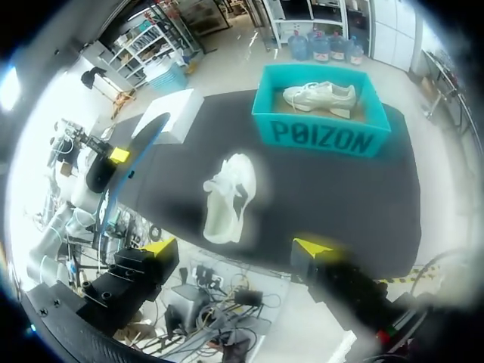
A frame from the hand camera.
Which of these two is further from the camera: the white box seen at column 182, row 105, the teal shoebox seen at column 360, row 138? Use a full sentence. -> Of the white box seen at column 182, row 105 and the teal shoebox seen at column 360, row 138, the one sitting further away is the white box.
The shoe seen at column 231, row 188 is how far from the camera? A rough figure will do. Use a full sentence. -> The estimated depth of the shoe seen at column 231, row 188 from the camera is 43 centimeters.
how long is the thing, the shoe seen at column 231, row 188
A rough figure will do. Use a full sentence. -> Measured along its longest side, the shoe seen at column 231, row 188 is about 25 centimeters.
